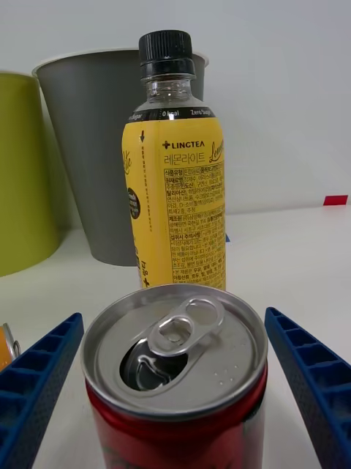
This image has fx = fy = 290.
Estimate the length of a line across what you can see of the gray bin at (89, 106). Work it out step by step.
Actual size ≈ 22.5 cm
Edges: (83, 53), (121, 264)
Size in the image = sqrt((121 - 83)^2 + (264 - 53)^2) = 214 px
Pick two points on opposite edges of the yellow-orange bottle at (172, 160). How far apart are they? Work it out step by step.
Actual size ≈ 5.7 cm
Edges: (124, 161), (223, 159)
Size in the image = sqrt((223 - 124)^2 + (161 - 159)^2) = 99 px
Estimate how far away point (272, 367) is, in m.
0.196
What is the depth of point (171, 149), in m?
0.149
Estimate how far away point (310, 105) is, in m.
0.465
